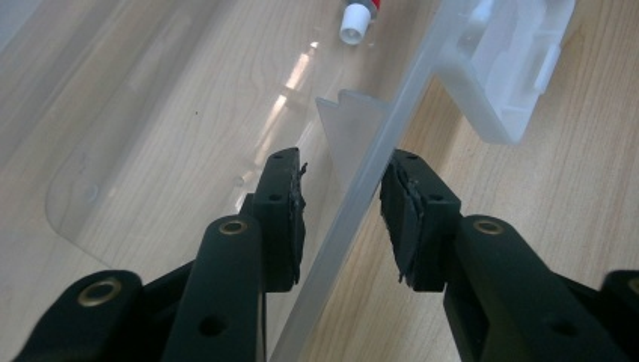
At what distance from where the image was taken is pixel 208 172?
182 mm

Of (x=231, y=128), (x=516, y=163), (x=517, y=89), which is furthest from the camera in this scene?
(x=231, y=128)

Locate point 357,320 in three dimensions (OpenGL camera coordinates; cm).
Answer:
(1.8, -6.5, -15.2)

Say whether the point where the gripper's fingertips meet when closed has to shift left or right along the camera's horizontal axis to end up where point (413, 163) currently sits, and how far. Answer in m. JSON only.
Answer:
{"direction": "right", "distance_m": 0.018}

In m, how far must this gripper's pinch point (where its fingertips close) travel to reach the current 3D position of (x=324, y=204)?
0.059

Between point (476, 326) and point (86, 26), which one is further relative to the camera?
point (86, 26)

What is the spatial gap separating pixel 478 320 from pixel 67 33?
0.956ft

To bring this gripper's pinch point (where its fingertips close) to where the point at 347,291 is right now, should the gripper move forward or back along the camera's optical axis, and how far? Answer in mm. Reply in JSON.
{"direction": "forward", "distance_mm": 44}

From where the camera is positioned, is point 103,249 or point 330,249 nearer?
point 330,249

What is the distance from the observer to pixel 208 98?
0.195m

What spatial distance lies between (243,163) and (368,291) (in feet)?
0.307

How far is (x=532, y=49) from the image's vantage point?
0.396 ft

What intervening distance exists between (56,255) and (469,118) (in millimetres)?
218

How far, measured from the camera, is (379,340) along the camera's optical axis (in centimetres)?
14.8

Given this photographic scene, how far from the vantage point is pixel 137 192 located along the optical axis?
0.604 ft

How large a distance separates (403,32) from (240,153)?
0.118 metres

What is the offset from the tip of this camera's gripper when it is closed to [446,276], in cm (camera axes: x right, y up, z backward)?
(2.1, -2.1, 3.2)

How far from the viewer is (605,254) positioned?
0.146 m

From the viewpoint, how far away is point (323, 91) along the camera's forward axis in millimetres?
187

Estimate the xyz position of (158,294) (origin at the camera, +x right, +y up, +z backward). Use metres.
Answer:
(-0.032, -0.023, -0.065)

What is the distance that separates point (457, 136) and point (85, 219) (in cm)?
21.0

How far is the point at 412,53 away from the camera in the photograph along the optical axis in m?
0.187

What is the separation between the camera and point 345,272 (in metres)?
0.158

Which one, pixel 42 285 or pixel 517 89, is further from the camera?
pixel 42 285

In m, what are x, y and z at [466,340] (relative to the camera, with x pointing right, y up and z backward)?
(0.030, -0.032, -0.066)

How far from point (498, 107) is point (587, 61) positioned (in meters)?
0.112

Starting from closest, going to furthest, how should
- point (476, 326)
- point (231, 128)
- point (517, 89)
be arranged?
1. point (476, 326)
2. point (517, 89)
3. point (231, 128)
